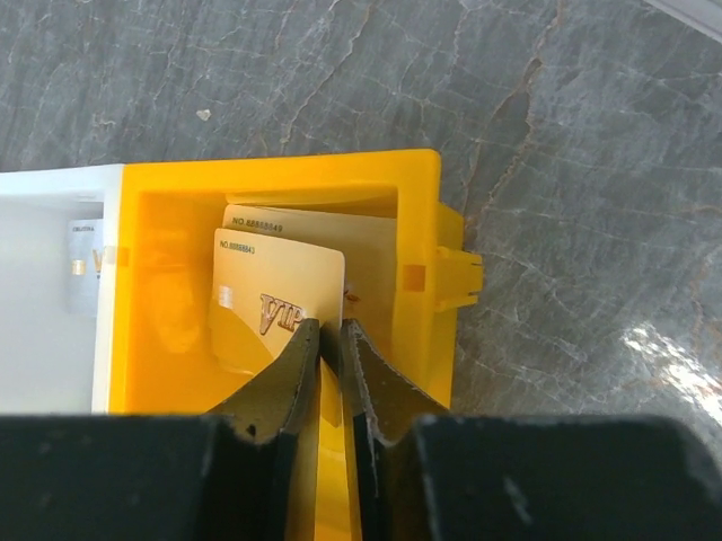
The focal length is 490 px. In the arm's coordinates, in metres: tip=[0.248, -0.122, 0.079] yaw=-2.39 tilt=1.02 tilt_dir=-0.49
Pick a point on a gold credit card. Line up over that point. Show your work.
Gold credit card: pixel (276, 275)
Where the gripper would land: (409, 319)
Offset right in the image ≈ -0.023 m
Offset up in the image ≈ 0.017 m
Image right, in the arm's axes = (cos(yaw), sin(yaw)) = (cos(-2.39), sin(-2.39)) = (-0.731, -0.683)
Image up, in the arm's axes = (-sin(yaw), cos(yaw)) = (0.683, -0.731)
Move = offset right × image right + offset up × image up = -0.023 × (-0.731, -0.683) + 0.017 × (0.683, -0.731) = (0.028, 0.003) m
New position = tip + move = (0.248, -0.122) + (0.028, 0.003) = (0.276, -0.119) m
Distance to move = √(0.028² + 0.003²) = 0.028 m
Lined up before the move (within 0.02 m)? 0.028 ≥ 0.02, so no
